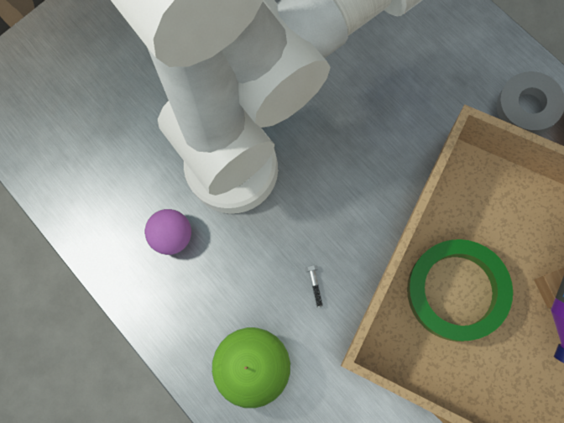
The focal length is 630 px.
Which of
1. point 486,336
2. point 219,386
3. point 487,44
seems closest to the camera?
point 219,386

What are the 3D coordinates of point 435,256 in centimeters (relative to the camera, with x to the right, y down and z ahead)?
(16.5, 4.8, 68.0)

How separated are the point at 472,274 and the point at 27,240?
1054 mm

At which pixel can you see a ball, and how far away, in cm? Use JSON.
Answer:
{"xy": [168, 232], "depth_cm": 68.4}

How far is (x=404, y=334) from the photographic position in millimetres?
687

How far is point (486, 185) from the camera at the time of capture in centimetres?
71.8

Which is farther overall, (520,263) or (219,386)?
(520,263)

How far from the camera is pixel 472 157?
0.726 metres

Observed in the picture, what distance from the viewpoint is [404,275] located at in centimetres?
70.2

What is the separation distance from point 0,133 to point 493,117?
0.578 m

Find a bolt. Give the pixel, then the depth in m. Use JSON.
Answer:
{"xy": [315, 284], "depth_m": 0.700}

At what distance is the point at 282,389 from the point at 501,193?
0.327m

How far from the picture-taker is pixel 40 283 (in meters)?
1.387

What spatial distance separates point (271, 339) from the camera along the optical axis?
2.111 ft

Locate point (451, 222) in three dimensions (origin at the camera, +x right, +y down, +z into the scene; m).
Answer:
(0.191, 0.013, 0.711)

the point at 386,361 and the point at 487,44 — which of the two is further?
the point at 487,44

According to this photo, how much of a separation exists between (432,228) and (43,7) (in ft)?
1.846

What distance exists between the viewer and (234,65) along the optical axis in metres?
0.472

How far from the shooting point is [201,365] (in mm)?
699
